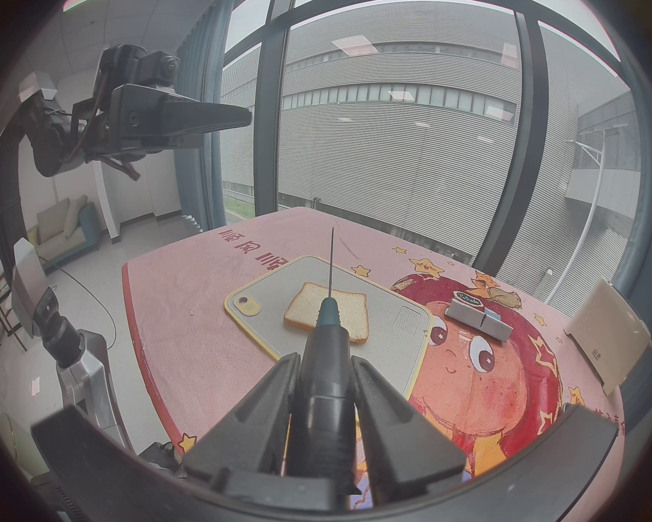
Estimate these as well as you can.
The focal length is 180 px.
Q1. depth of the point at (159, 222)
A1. About 93.3 in.

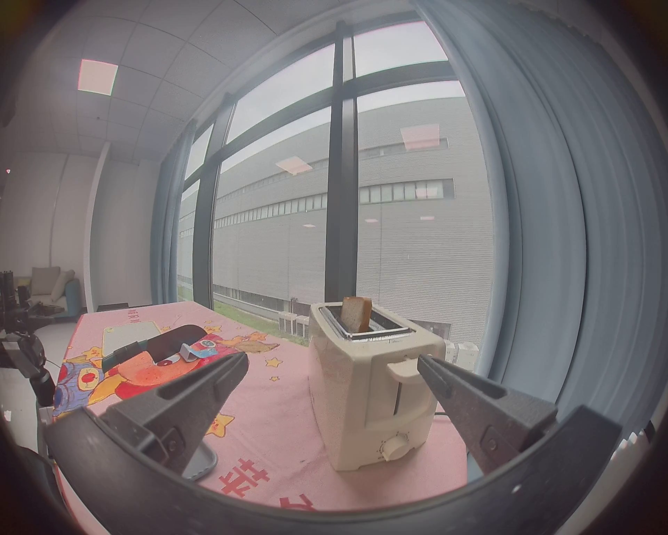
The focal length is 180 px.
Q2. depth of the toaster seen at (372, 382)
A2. About 5.6 in.

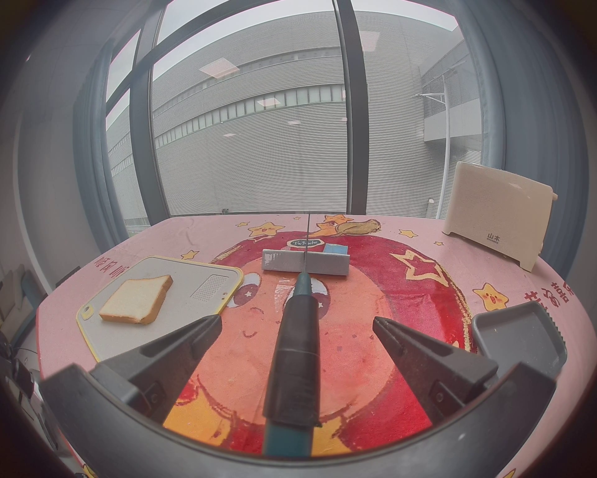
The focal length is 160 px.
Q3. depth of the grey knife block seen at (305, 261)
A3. About 8.3 in.

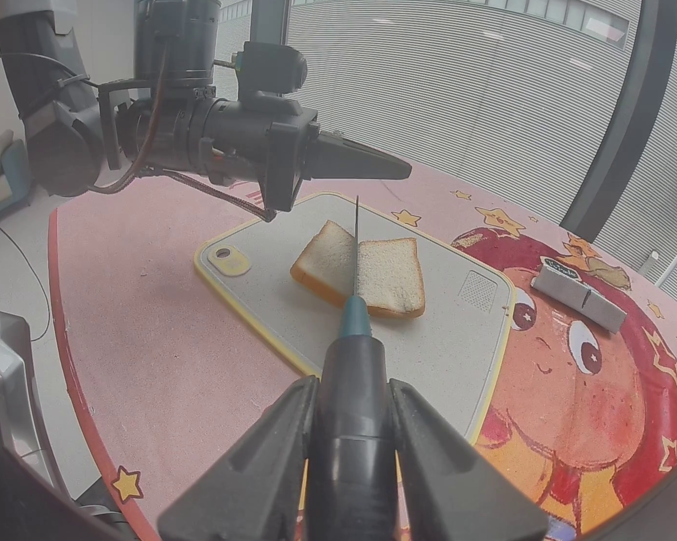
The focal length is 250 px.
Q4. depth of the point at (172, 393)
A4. About 5.2 in.

